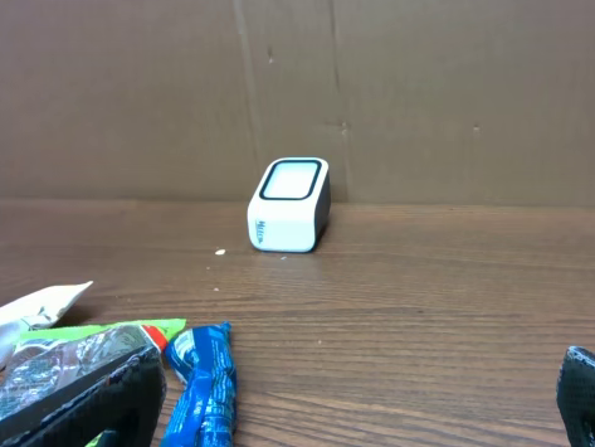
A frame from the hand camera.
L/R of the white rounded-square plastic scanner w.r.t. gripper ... left
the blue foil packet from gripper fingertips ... 21 cm
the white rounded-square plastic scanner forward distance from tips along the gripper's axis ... 40 cm
